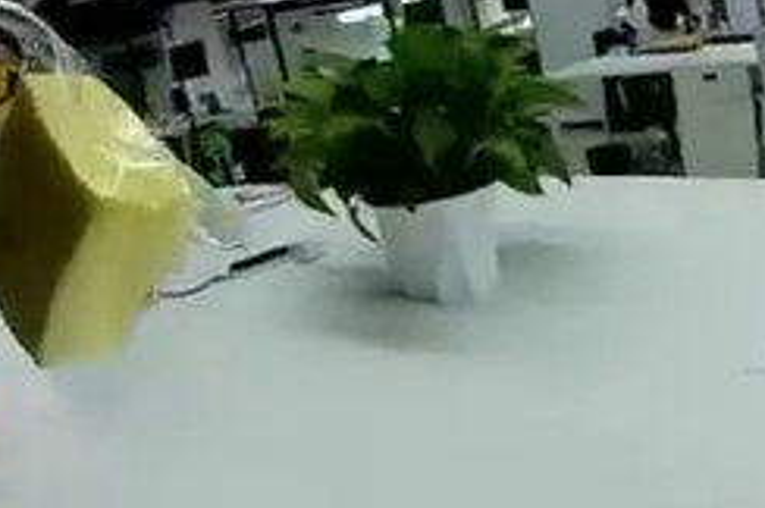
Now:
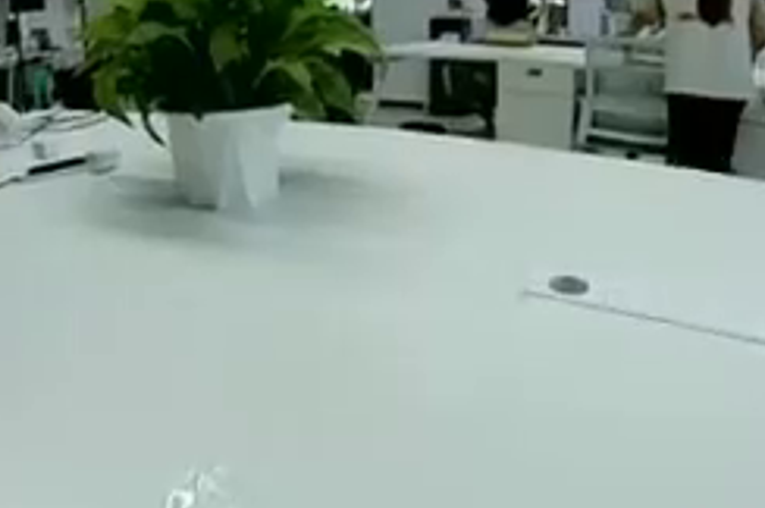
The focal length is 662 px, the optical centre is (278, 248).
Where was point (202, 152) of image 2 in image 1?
[417, 243]
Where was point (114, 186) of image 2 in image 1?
[322, 277]
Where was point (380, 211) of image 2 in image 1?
[607, 284]
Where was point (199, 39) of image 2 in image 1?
[400, 125]
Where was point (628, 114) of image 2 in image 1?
out of view
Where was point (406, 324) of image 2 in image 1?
[661, 433]
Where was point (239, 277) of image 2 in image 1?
[477, 387]
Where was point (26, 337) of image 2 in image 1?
[257, 479]
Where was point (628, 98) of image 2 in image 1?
out of view
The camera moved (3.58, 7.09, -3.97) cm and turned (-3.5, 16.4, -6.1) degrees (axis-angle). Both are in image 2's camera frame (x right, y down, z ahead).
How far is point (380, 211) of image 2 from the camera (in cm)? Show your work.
Same point in image 1: (607, 284)
Lens distortion: too large to triangulate
Depth by eye ~ 81.0 cm
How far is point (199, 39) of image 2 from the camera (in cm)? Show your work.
Same point in image 1: (400, 125)
Lens distortion: too large to triangulate
Depth by eye ~ 73.7 cm
